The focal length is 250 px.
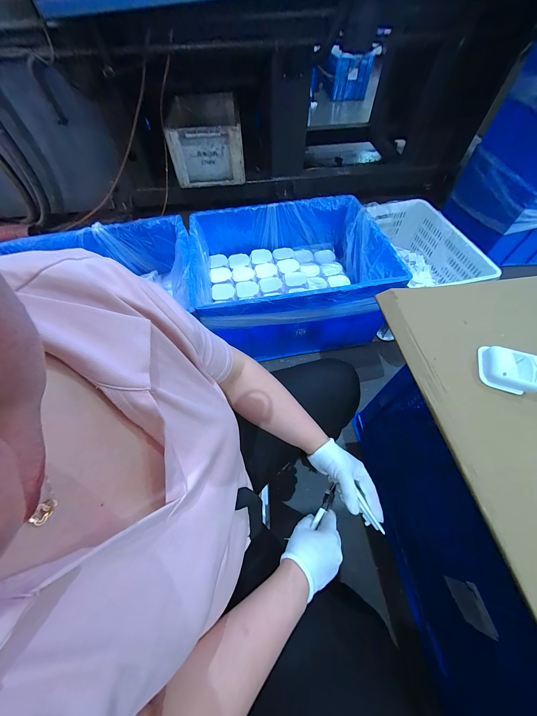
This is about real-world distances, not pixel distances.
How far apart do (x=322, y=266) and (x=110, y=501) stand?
3.727ft

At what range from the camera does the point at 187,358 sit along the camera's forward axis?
273mm

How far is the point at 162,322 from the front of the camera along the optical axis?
0.24m

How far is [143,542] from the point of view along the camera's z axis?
0.607 ft

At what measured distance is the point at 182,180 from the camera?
1.39 m

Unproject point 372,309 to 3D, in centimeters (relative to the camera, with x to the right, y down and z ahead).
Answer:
(36.2, -16.9, 85.9)

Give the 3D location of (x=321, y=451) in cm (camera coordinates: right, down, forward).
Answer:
(9.3, 16.5, 43.4)

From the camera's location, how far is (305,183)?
150.4 centimetres

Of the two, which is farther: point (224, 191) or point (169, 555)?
point (224, 191)

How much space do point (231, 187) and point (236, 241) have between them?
0.50m

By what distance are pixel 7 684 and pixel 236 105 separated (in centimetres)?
210.5

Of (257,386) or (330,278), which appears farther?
(330,278)

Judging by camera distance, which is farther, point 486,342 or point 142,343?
point 486,342

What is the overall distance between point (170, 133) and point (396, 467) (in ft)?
5.64

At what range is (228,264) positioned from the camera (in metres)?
1.09

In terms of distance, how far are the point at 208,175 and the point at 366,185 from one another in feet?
3.07

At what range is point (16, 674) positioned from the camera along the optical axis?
0.12 meters

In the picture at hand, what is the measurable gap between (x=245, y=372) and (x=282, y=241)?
36.37 inches

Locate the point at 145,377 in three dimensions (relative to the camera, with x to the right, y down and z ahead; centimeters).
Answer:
(-10.1, 1.6, 20.5)

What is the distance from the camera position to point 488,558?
1.674ft

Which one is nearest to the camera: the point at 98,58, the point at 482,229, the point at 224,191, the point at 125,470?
the point at 125,470

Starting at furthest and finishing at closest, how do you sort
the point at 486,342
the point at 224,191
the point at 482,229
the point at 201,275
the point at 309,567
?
the point at 224,191
the point at 482,229
the point at 201,275
the point at 486,342
the point at 309,567

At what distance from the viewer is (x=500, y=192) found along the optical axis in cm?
105.4
